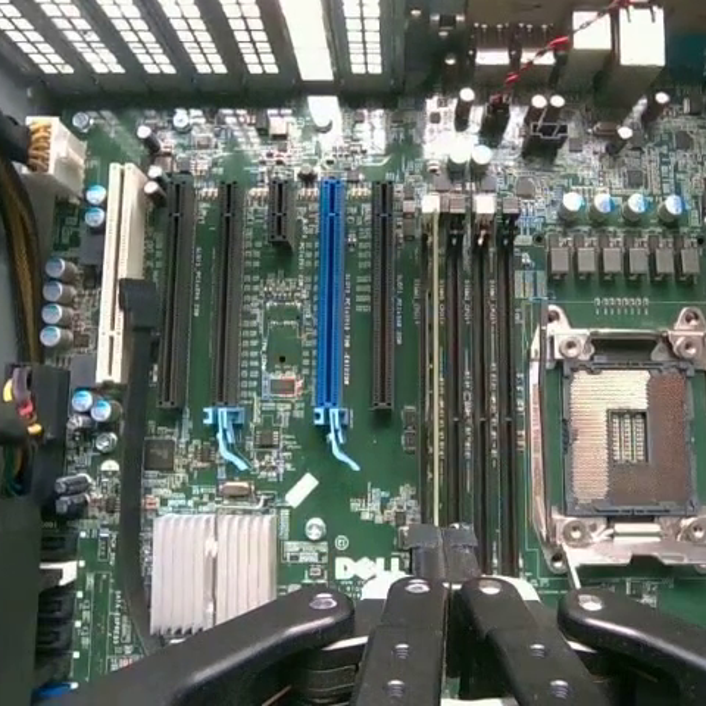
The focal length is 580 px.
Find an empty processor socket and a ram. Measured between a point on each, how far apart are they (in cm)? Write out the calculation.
Empty processor socket: pixel (624, 425), depth ~ 22.5 cm
Ram: pixel (434, 369), depth ~ 22.6 cm
Offset in the image plane ~ 7.7 cm
Depth offset = 22.6 - 22.5 = 0.1 cm
Total distance = sqrt(offset in the image plane**2 + depth offset**2) = sqrt(7.7**2 + 0.1**2) = 7.7 cm
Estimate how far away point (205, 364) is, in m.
0.230
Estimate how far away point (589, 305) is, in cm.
23.2
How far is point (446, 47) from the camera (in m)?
0.233
